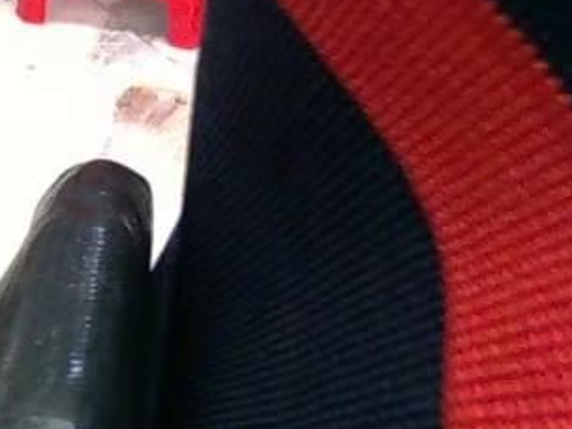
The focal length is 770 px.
In camera coordinates, pixel (55, 0) has a depth of 1.274 metres.
The camera's distance to pixel (289, 296) comes out to 0.065 metres.
In the depth comparison of pixel (291, 330) and pixel (36, 143), the closer one is pixel (291, 330).
From the lens, pixel (149, 115) is about 1.163 metres away.
Pixel (44, 79) is at a depth of 1.160 metres.
The camera's distance to pixel (36, 75) comes out to 1.162 metres.
Measured point to point, pixel (149, 115) and pixel (44, 79) are 0.181 metres apart.
